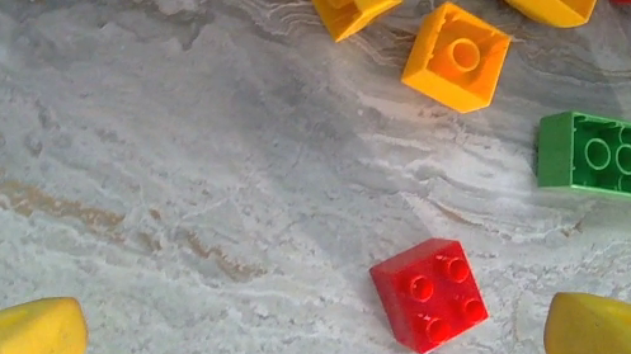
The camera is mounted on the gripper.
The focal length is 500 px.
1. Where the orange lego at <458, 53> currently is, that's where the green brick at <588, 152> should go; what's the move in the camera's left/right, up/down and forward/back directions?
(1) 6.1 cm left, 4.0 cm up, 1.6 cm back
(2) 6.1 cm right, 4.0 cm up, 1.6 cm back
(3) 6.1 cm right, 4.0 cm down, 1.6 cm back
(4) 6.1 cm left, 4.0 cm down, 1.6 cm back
1
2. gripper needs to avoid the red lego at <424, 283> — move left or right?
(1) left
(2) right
1
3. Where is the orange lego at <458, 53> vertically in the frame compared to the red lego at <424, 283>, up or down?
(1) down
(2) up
2
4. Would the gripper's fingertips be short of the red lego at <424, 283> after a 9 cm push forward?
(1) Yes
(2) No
2
